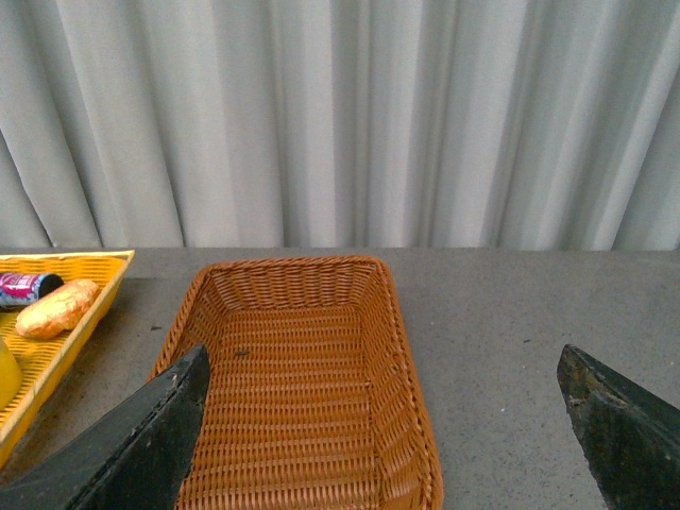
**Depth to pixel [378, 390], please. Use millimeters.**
Roughly 416 millimeters.

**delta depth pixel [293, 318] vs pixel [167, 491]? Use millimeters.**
Roughly 458 millimeters.

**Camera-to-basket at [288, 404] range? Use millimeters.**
Roughly 421 millimeters.

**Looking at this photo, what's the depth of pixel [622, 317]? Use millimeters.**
Roughly 558 millimeters.

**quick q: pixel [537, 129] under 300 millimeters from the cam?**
No.

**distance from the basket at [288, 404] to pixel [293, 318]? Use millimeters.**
Roughly 137 millimeters.

